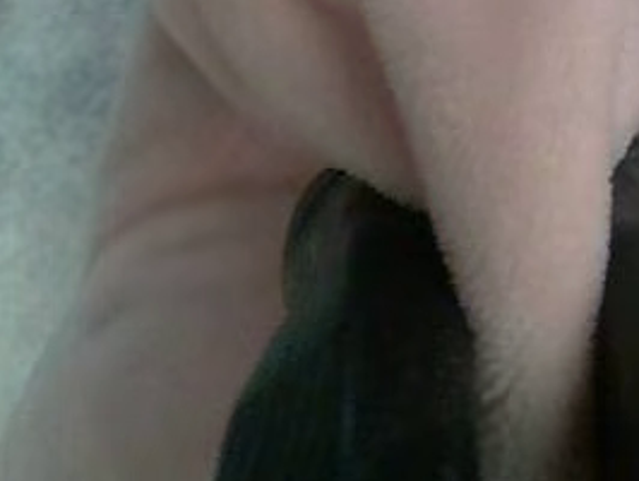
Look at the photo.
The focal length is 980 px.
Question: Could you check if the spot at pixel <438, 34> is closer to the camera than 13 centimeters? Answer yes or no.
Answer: yes

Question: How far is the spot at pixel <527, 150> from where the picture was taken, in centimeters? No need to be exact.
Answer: Somewhere near 6 centimeters.

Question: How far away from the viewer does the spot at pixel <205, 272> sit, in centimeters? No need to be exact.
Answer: 11 centimeters or so.

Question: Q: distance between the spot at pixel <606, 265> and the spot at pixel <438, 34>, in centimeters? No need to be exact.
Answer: My estimate is 2 centimeters.

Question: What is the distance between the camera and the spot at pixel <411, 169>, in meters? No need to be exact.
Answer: The depth is 0.07 meters.

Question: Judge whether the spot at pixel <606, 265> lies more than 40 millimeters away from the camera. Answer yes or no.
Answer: yes

